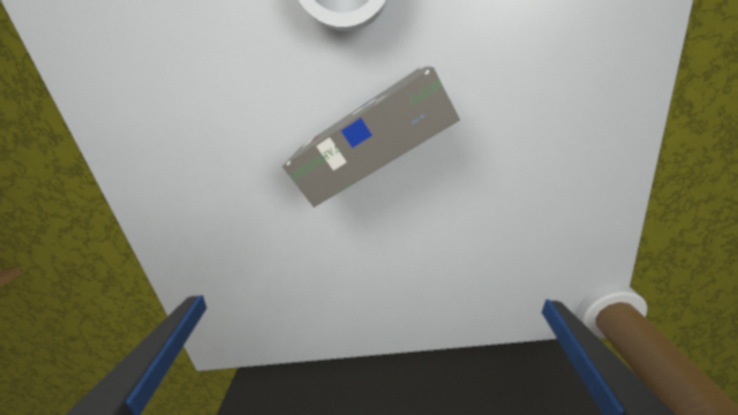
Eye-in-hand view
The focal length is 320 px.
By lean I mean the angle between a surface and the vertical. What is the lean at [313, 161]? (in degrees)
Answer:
90
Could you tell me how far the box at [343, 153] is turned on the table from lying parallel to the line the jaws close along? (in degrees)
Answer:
33
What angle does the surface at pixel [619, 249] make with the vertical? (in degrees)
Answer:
90
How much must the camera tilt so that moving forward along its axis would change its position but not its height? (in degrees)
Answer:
66
